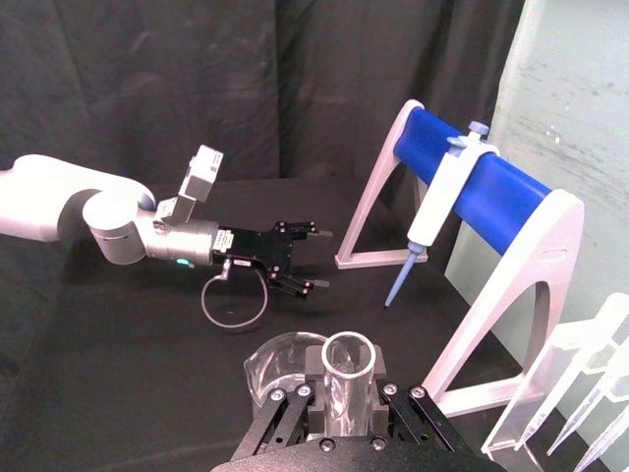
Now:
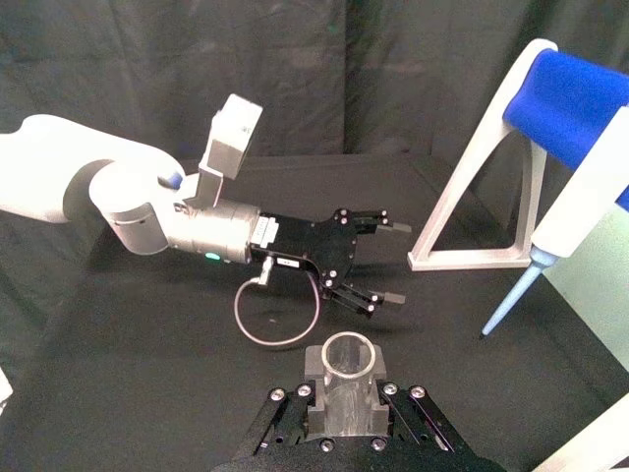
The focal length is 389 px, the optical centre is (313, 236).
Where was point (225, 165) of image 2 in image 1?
[198, 193]
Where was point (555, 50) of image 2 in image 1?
[422, 107]
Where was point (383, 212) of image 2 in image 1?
[312, 223]
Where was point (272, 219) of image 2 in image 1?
[228, 231]
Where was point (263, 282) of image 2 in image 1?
[225, 278]
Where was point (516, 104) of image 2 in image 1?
[400, 143]
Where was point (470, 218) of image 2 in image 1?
[385, 228]
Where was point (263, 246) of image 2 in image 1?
[223, 251]
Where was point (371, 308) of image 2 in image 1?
[305, 291]
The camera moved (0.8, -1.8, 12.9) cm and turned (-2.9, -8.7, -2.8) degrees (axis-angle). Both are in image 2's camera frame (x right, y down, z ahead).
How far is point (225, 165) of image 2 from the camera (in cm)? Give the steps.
Same point in image 1: (198, 193)
Lens distortion: small
Without the rotation = (198, 193) rotated by (2.9, 8.7, 2.8) degrees = (262, 171)
Disparity in x = 262 − 225 = 37 px
Pixels from centre = 262 − 313 = -51 px
Depth = (focal length × move right − pixels from centre × move ahead) ÷ disparity = (389 × 0.8 − (-51) × 12.9) ÷ 37 = (311.2 − (-657.9)) ÷ 37 = 969.1 ÷ 37 = 26.2 cm
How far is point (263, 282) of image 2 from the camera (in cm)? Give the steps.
Same point in image 1: (225, 278)
Lens distortion: small
Without the rotation = (225, 278) rotated by (2.9, 8.7, 2.8) degrees = (284, 255)
Disparity in y = 255 − 282 = -27 px
Pixels from centre = 255 − 236 = 19 px
Depth = (focal length × move down − pixels from centre × move ahead) ÷ disparity = (389 × (-1.8) − 19 × 12.9) ÷ (-27) = (-700.2 − 245.1) ÷ (-27) = -945.3 ÷ (-27) = 35.0 cm
